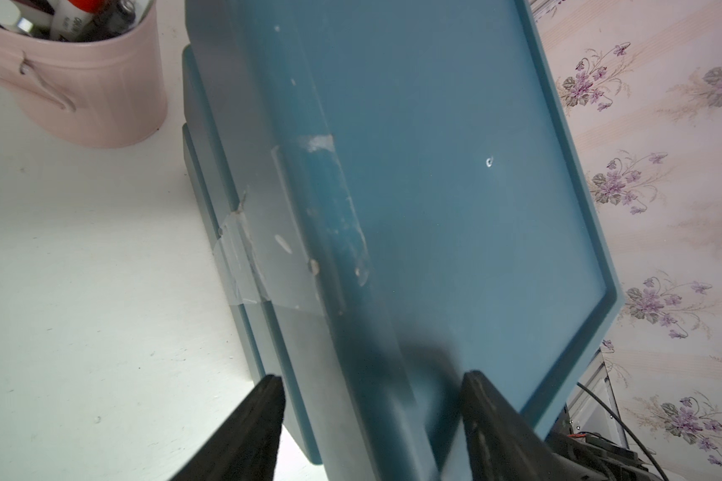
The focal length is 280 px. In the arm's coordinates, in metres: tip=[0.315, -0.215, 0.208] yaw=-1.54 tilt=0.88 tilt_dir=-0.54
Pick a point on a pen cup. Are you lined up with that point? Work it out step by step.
Pen cup: pixel (89, 91)
Going straight down, the gripper lands at: (373, 385)
Gap right in the picture ~ -0.120 m
Gap up in the picture ~ 0.141 m
Picture right, in the arm's axes = (cos(yaw), sin(yaw)) = (cos(-1.54), sin(-1.54)) = (0.031, -1.000)
Picture up, in the arm's axes = (-sin(yaw), cos(yaw)) = (1.000, 0.031)
Move = gap right * picture right + gap up * picture up = -0.120 * (0.031, -1.000) + 0.141 * (1.000, 0.031) = (0.137, 0.124) m
New position = tip + move = (0.315, -0.215) + (0.137, 0.124) = (0.452, -0.091) m
Distance to move = sqrt(0.137**2 + 0.124**2) = 0.185 m
Lined up (within 0.02 m)? 0.185 >= 0.02, so no
